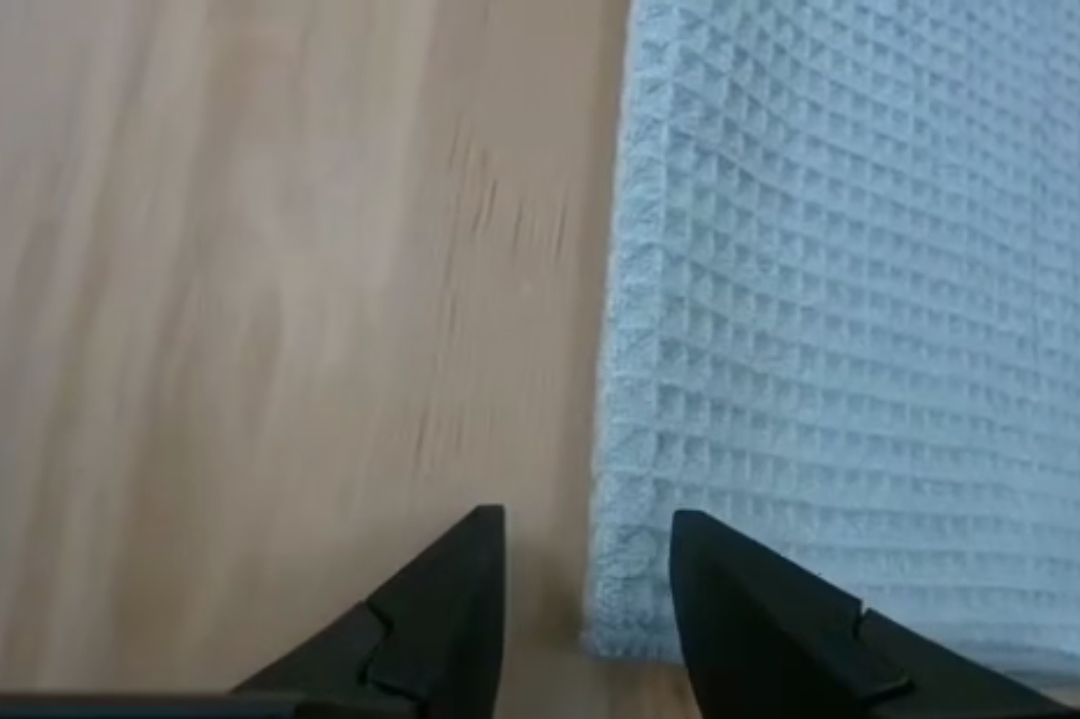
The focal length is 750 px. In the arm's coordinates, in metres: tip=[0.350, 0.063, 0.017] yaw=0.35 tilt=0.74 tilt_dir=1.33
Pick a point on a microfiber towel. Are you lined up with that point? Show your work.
Microfiber towel: pixel (884, 374)
Going straight down, the gripper lands at: (548, 560)
Error right in the picture ≈ 0.078 m
Error up in the picture ≈ 0.041 m
Picture right, in the arm's axes = (cos(yaw), sin(yaw)) = (cos(0.35), sin(0.35)) = (0.939, 0.343)
Picture up, in the arm's axes = (-sin(yaw), cos(yaw)) = (-0.343, 0.939)
Move = error right × picture right + error up × picture up = 0.078 × (0.939, 0.343) + 0.041 × (-0.343, 0.939) = (0.059, 0.065) m
Target = tip + move = (0.350, 0.063) + (0.059, 0.065) = (0.409, 0.128) m
Distance to move = √(0.059² + 0.065²) = 0.088 m
Lined up (within 0.02 m)? 0.088 ≥ 0.02, so no
